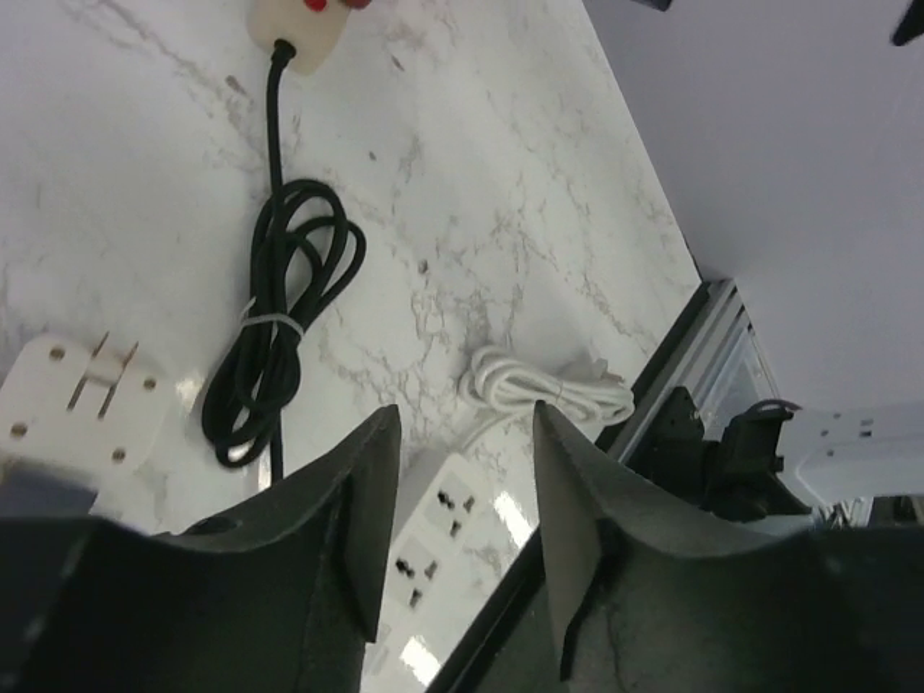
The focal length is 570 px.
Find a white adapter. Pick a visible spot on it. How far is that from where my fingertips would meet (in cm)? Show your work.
Where the fingertips would meet: pixel (463, 419), depth ≈ 14.9 cm
White adapter: pixel (312, 25), depth ≈ 33.8 cm
Forward = object depth − fingertip depth = 33.8 − 14.9 = 18.9 cm
Right of the fingertips ≈ -9.3 cm
Down from the fingertips ≈ -21.3 cm
Total distance = √(forward² + right² + down²) = √(18.9² + (-9.3)² + (-21.3)²) = 30.0 cm
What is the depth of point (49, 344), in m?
0.252
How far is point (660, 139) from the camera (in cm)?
68.7
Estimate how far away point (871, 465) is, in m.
0.389
